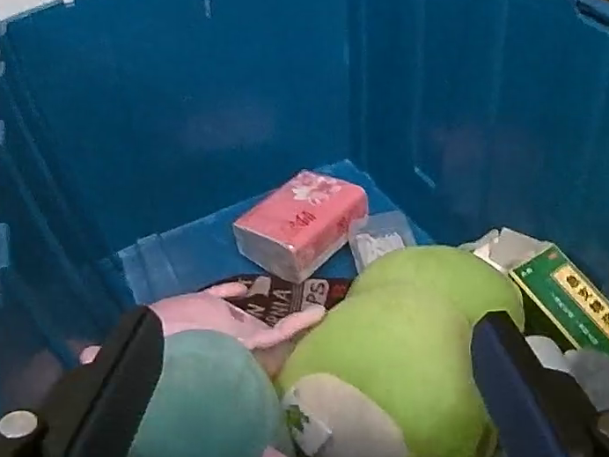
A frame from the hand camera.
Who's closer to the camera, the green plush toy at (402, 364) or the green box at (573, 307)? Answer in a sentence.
The green plush toy sits closer.
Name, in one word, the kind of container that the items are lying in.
Bin
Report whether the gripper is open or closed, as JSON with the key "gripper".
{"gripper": "open"}
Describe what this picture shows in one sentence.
A gripper's two dark fingers reach into a blue plastic bin holding green, teal and pink plush toys, a pink floral pack, a green box and other small items.
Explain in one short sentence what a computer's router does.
A router passes data between networks, such as a home network and the internet.
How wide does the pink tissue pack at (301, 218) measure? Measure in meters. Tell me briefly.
Maybe 0.128 meters.
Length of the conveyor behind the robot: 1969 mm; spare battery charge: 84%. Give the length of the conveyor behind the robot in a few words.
1969 mm
